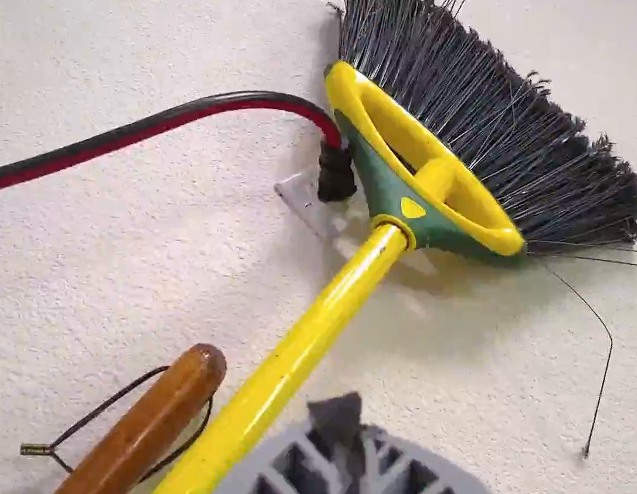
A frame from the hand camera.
Of the point at (320,2) and the point at (168,144), which sits deeper in the scene?
=> the point at (320,2)
Of the point at (292,29) and the point at (573,225), which sits deeper in the scene?
=> the point at (292,29)
Of the point at (210,73) and the point at (27,344), which sits deeper in the scene?
=> the point at (210,73)
What's the distance to the point at (199,287) from the camera position?
=> 39.7 centimetres
Can you measure the point at (573,225) to the point at (210,73)?
=> 34.3 centimetres
Say how far the point at (320,2) is from the point at (199,287).
=> 37.1 centimetres
how far between the point at (168,144) and the point at (27,344)
=> 19.3 centimetres
